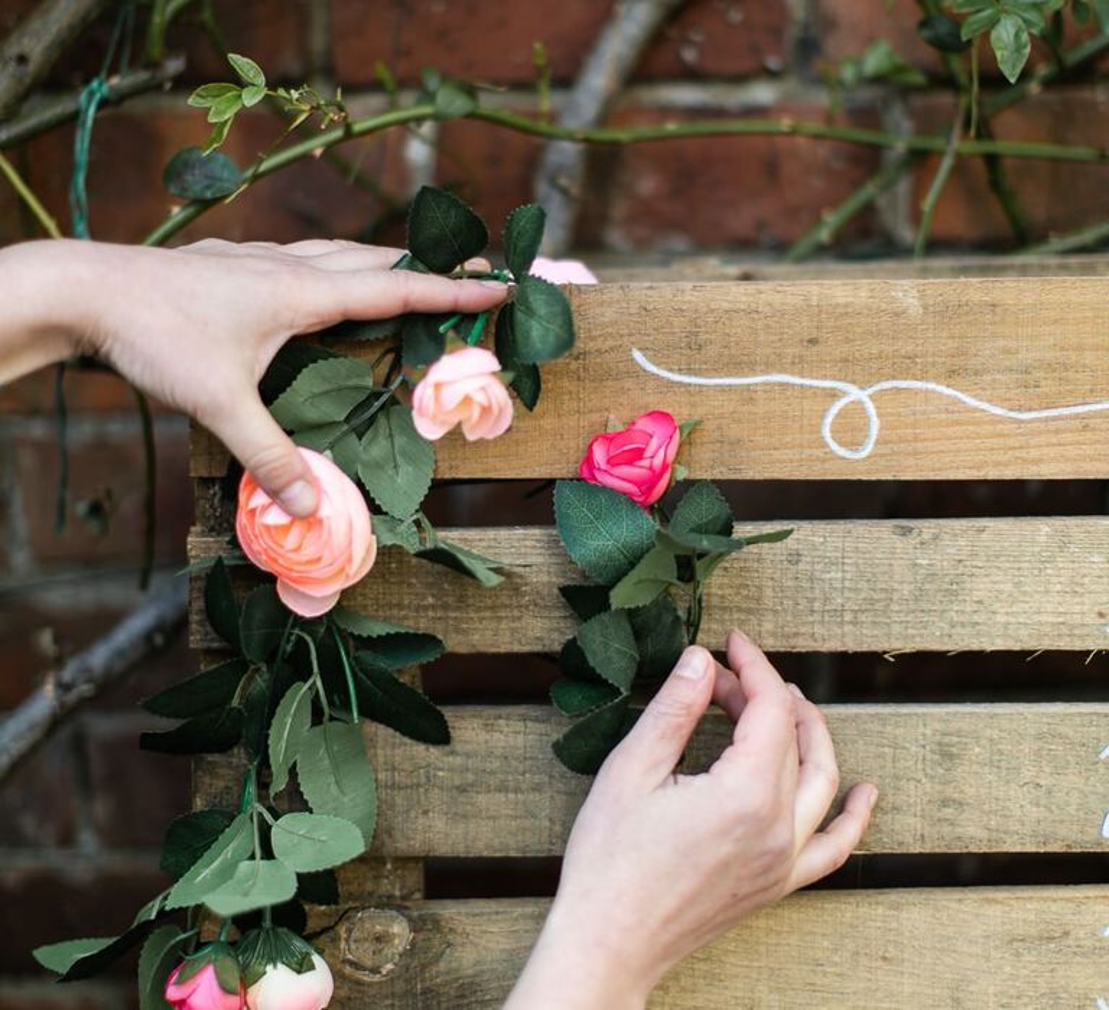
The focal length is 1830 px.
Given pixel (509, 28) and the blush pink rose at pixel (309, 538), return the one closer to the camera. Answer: blush pink rose at pixel (309, 538)
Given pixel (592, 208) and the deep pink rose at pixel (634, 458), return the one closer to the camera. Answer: deep pink rose at pixel (634, 458)
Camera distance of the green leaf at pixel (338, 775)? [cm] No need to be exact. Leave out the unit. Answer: 81
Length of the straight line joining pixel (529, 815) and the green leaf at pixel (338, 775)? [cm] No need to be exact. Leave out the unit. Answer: 9
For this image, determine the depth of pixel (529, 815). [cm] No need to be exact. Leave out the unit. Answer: 83
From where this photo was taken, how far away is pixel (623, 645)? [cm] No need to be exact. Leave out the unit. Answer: 80
